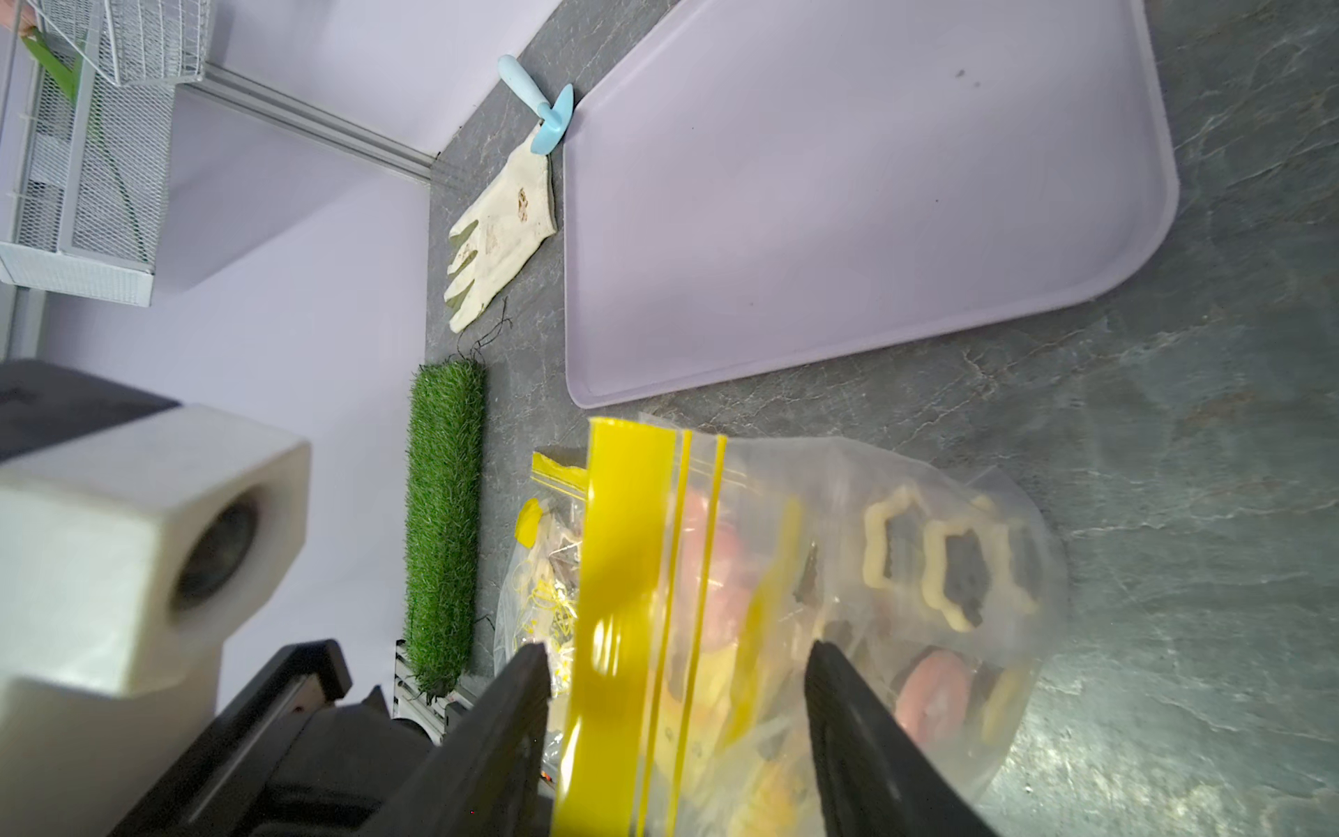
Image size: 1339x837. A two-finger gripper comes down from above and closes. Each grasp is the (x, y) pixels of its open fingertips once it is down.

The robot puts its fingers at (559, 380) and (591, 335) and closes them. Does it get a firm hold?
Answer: Yes

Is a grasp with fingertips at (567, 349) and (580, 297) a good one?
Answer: No

